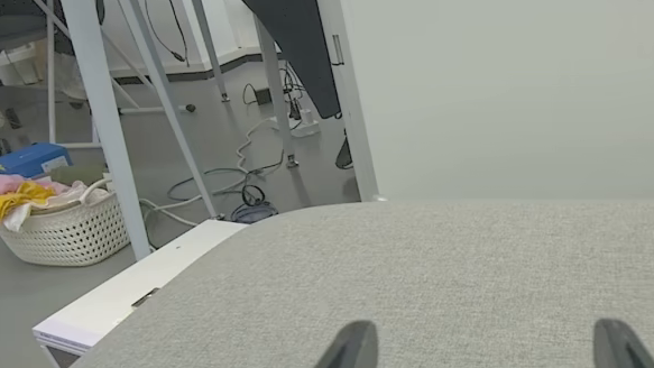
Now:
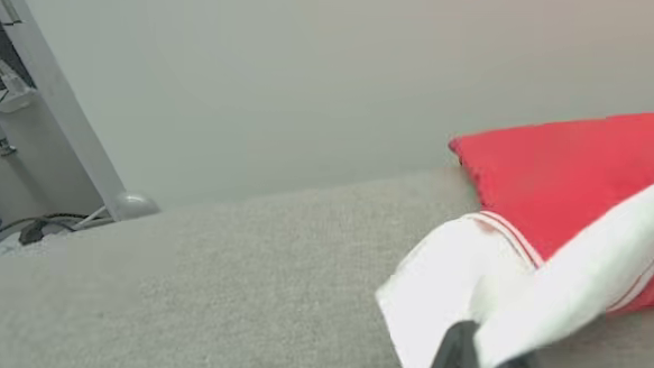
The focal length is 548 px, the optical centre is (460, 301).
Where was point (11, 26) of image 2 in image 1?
[337, 66]
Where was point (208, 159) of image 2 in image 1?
[441, 179]
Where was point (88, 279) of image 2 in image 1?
[358, 225]
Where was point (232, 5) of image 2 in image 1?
[487, 66]
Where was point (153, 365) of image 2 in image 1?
[391, 273]
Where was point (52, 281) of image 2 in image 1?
[336, 223]
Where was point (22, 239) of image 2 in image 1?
hidden
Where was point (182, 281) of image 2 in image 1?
[417, 233]
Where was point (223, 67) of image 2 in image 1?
[470, 111]
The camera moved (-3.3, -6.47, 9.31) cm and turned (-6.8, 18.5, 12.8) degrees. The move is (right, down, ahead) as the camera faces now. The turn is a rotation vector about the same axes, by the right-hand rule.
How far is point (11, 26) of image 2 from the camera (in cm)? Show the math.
Same point in image 1: (337, 66)
Lens distortion: too large to triangulate
Estimated depth ≈ 45.8 cm
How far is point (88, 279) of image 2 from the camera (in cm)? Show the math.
Same point in image 1: (358, 225)
Lens distortion: small
Without the rotation = (358, 225) rotated by (6.8, -18.5, -12.8) degrees = (126, 193)
Shift in y = 193 - 279 = -86 px
Pixels from centre = 193 - 301 = -108 px
Depth = (focal length * move down - pixels from centre * move ahead) / shift = (548 * (-6.47) - (-108) * 9.31) / (-86) = (-3545.56 - (-1005.48)) / (-86) = -2540.08 / (-86) = 29.5 cm
